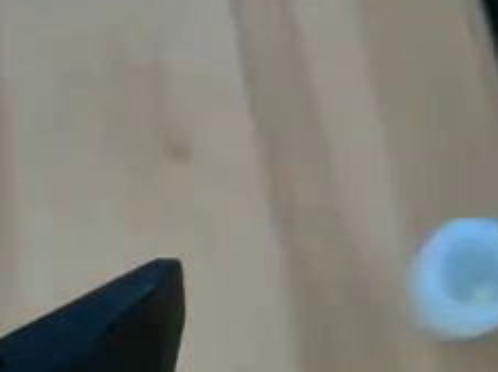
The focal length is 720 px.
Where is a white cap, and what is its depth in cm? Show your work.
Location: (474, 265)
Endpoints: (471, 219), (471, 335)
Apparent span = 335 - 219 = 116 px
Physical span: about 3.3 cm
Distance = focal length * physical span / apparent span = 720 * 3.3 / 116 = 20.5 cm
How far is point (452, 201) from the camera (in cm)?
27.1
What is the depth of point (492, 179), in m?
0.27
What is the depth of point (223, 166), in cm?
27.5
